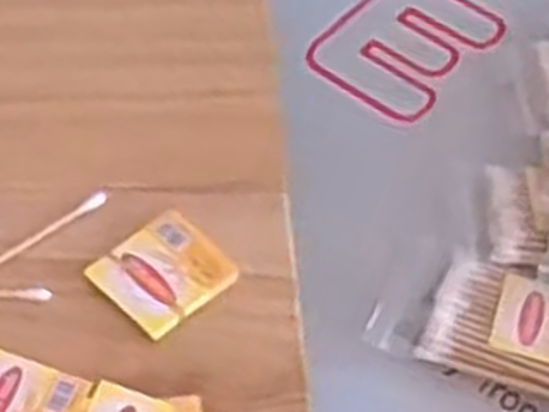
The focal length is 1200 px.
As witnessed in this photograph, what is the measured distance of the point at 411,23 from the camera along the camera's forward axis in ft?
2.059

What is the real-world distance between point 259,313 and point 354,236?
0.318ft

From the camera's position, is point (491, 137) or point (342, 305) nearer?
point (342, 305)

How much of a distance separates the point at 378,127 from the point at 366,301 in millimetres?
106

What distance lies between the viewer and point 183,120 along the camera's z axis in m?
0.509

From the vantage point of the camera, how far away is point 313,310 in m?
0.506

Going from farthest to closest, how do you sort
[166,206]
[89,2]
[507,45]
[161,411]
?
[507,45] > [89,2] > [166,206] > [161,411]

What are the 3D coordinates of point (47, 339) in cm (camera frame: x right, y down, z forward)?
(-8.4, 4.9, 43.8)

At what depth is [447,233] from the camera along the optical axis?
53.7cm

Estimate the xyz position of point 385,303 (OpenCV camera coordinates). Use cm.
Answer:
(4.7, 4.1, 51.2)

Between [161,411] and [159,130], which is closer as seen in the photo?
[161,411]

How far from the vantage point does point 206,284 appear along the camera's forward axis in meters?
0.452

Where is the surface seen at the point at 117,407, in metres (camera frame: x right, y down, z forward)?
(-0.055, 0.071, 0.418)

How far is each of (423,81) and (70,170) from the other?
0.203 m

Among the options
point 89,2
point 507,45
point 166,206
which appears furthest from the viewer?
point 507,45

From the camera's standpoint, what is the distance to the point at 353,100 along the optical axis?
592 mm

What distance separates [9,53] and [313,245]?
159mm

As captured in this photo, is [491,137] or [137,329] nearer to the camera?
[137,329]

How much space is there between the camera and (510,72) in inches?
23.79

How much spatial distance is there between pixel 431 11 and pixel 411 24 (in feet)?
0.053

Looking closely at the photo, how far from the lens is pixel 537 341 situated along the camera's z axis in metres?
0.499

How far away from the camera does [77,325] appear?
1.447ft

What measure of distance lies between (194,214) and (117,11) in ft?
0.396
